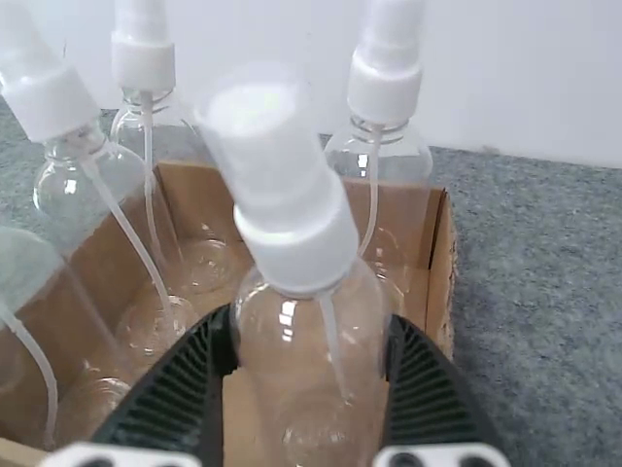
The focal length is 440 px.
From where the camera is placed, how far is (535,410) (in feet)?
0.758

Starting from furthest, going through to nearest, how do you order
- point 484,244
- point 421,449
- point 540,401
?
point 484,244
point 540,401
point 421,449

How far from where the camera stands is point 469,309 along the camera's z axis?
28.2 cm

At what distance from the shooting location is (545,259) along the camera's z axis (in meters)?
0.308

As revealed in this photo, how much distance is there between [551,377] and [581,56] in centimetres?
25.4

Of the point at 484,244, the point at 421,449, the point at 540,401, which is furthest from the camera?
the point at 484,244

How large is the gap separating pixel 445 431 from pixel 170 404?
0.055 meters

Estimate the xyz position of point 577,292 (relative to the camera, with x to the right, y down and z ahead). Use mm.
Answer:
(167, 37, 285)

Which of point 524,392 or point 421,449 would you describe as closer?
point 421,449

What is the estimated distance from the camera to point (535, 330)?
26.7 cm

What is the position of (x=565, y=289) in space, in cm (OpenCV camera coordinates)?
(16.0, 3.6, 28.7)

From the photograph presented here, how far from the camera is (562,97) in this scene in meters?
0.372

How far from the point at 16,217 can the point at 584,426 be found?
44.4 centimetres

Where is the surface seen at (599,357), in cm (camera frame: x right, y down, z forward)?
(16.0, 7.0, 25.1)

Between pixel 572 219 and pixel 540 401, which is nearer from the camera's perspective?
pixel 540 401

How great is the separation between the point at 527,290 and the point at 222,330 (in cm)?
23.5

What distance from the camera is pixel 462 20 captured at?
352 mm

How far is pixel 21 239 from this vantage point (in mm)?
353

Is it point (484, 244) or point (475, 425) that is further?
point (484, 244)

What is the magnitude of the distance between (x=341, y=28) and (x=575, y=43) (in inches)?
7.59

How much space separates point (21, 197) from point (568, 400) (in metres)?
0.456

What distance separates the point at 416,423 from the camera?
8.5 cm

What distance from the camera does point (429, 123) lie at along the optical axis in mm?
420
